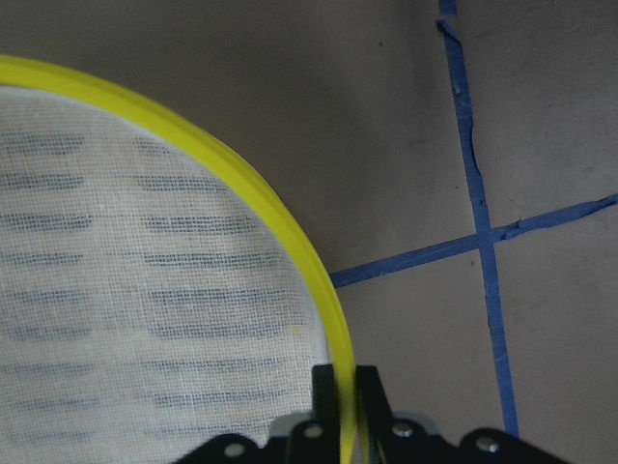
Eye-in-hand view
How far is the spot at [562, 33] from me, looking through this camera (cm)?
26.7 centimeters
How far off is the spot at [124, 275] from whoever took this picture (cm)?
16.1 centimeters
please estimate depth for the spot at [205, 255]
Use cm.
16.2 centimeters
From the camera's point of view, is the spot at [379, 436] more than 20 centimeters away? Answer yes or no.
no
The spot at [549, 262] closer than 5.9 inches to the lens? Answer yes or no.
no
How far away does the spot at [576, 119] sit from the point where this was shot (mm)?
279 millimeters
